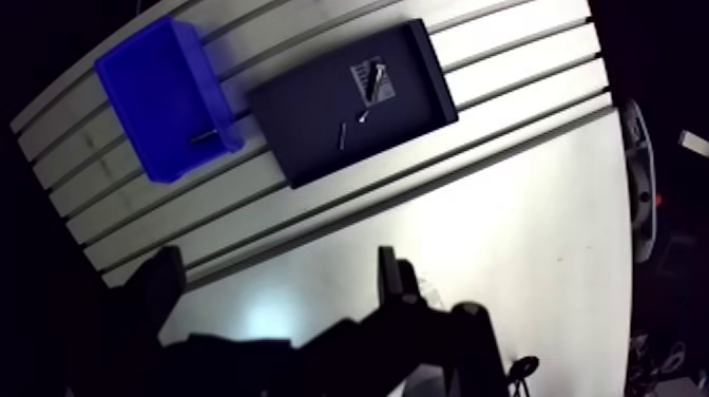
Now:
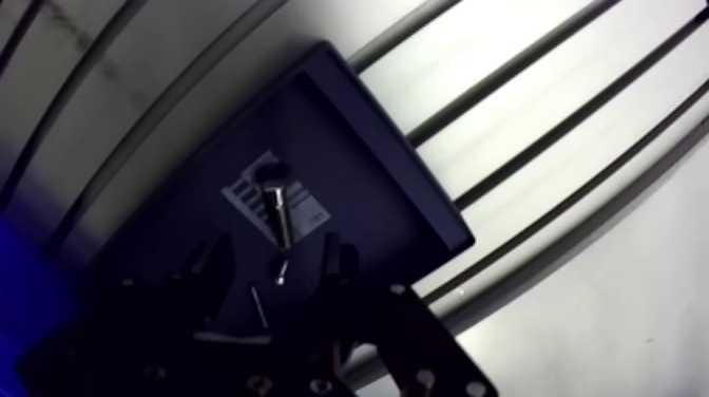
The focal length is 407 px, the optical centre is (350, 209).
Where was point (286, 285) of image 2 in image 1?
[364, 123]
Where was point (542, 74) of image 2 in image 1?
[501, 61]
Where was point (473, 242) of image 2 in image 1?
[457, 120]
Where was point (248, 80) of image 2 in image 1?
[379, 25]
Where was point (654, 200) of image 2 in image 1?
[557, 143]
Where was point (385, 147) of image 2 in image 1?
[431, 63]
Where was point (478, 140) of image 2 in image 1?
[467, 82]
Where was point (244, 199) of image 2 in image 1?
[359, 74]
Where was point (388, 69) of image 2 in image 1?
[436, 39]
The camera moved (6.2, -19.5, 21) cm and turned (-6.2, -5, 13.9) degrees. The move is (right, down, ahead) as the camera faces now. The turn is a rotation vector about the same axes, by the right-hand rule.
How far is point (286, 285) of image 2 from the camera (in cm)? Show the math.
In image 1: (364, 123)
Lens distortion: small
Without the rotation = (364, 123) rotated by (6.2, 5, -13.9) degrees = (373, 70)
Shift in y = 70 - 285 = -215 px
Pixels from centre = 70 - 209 = -139 px
Depth = (focal length * move down - pixels from centre * move ahead) / shift = (407 * (-19.5) - (-139) * 21) / (-215) = (-7936.5 - (-2919)) / (-215) = -5017.5 / (-215) = 23.3 cm
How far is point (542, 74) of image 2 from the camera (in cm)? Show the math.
In image 1: (501, 61)
Lens distortion: too large to triangulate
Estimated depth: about 19.4 cm
